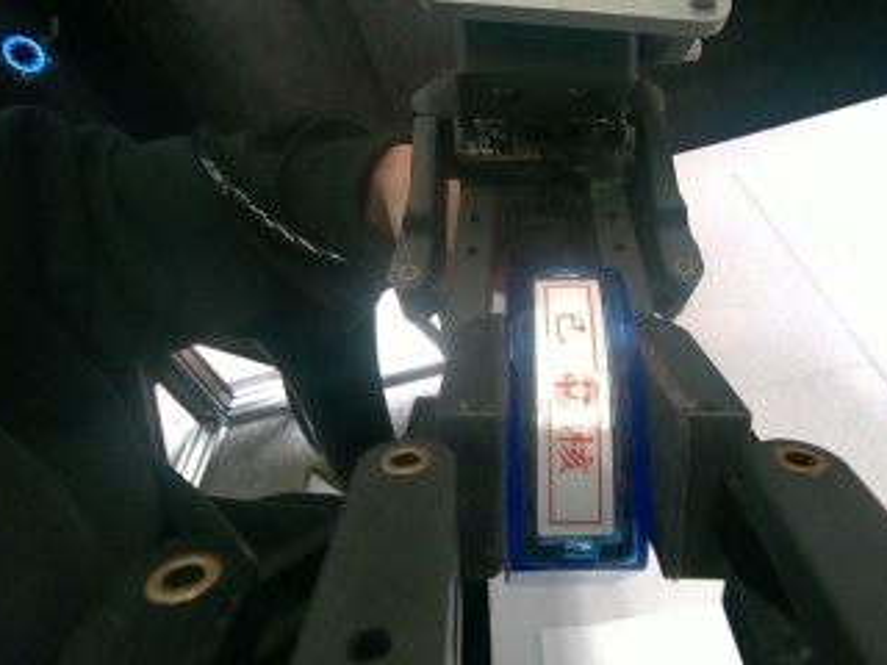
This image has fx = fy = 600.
Give me the longest visible dimension of the white label.
A: 6.4cm B: 2.4cm C: 10.5cm D: 3.9cm
D
